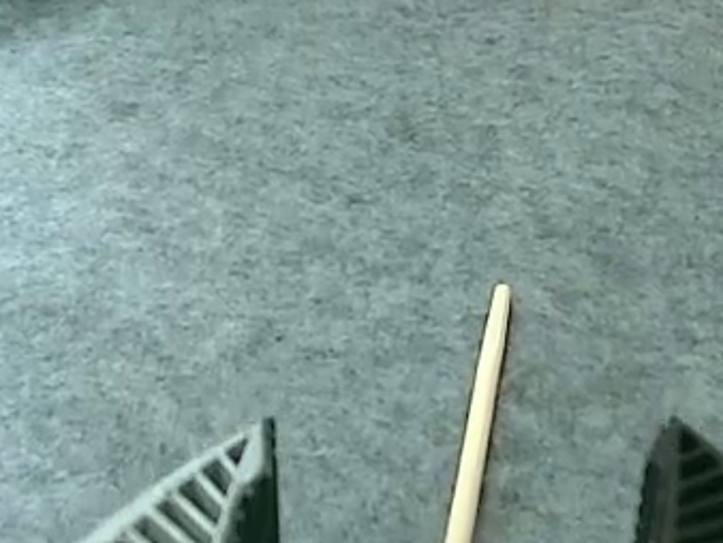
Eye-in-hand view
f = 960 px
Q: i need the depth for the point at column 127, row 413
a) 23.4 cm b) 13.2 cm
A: a
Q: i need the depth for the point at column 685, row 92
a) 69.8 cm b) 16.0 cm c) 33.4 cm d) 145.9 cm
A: c
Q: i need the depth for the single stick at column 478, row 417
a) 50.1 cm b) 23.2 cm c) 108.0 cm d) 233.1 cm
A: b
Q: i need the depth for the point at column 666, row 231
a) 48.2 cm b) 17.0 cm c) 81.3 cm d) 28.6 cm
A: d
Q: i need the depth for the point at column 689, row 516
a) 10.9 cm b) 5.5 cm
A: a
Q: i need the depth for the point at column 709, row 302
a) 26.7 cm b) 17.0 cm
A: a
